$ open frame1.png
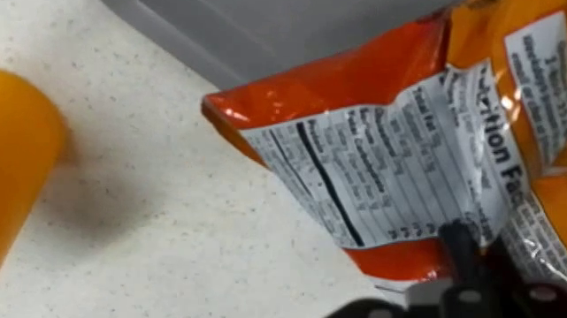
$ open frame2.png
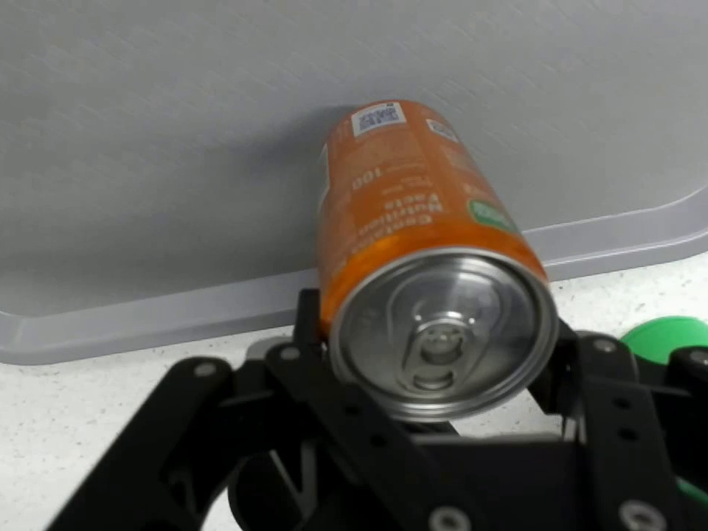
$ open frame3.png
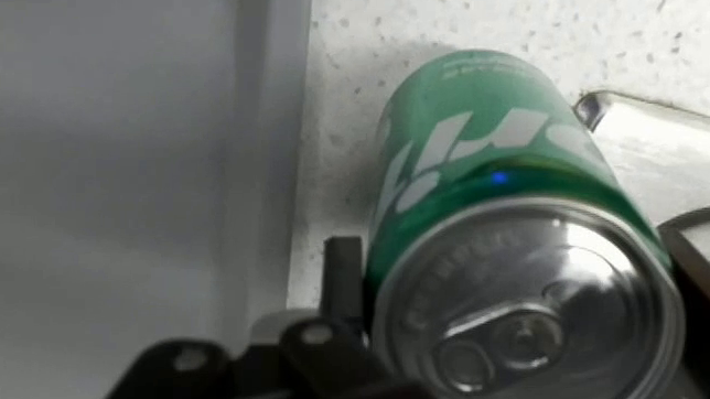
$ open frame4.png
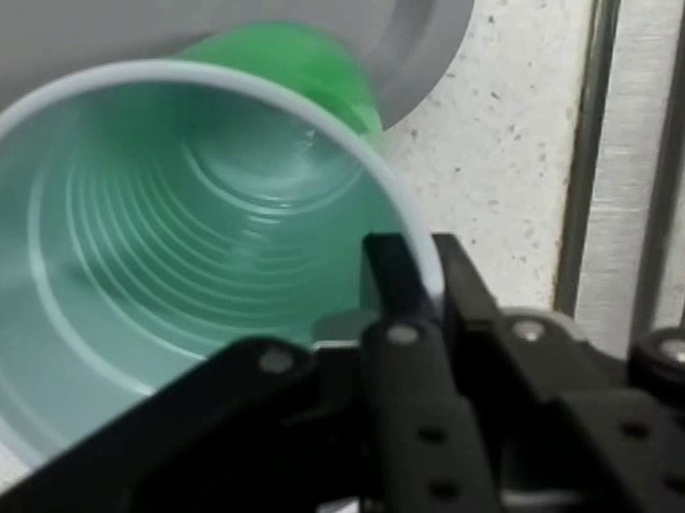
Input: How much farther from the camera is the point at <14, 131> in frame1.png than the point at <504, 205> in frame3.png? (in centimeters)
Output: 15.2 cm.
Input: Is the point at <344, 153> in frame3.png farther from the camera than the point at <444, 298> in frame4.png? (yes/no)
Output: Yes.
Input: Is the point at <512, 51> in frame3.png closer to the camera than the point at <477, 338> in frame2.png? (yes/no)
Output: No.
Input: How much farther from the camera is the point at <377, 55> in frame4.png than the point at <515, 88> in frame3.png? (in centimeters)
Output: 10.1 cm.
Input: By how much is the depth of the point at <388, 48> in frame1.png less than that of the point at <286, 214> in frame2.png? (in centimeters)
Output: 9.6 cm.
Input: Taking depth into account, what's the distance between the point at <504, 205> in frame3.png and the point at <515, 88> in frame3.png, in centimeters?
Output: ~5.5 cm.
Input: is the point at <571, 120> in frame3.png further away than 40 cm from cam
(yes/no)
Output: No.
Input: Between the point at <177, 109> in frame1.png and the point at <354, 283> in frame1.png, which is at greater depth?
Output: The point at <354, 283> in frame1.png.
